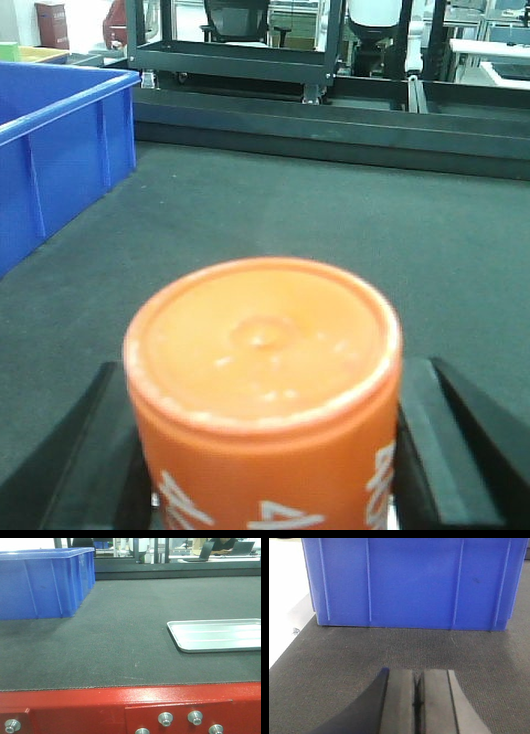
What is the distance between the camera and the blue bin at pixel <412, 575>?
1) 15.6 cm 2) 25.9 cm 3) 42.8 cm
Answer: 3
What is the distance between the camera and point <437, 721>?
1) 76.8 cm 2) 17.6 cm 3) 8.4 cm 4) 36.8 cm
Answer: 3
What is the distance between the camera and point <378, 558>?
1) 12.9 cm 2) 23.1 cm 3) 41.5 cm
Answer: 3
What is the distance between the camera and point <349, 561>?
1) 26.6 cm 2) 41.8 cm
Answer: 2
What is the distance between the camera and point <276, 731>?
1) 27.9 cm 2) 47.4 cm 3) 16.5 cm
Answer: 1
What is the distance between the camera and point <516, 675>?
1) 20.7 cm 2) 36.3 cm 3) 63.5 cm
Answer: 2
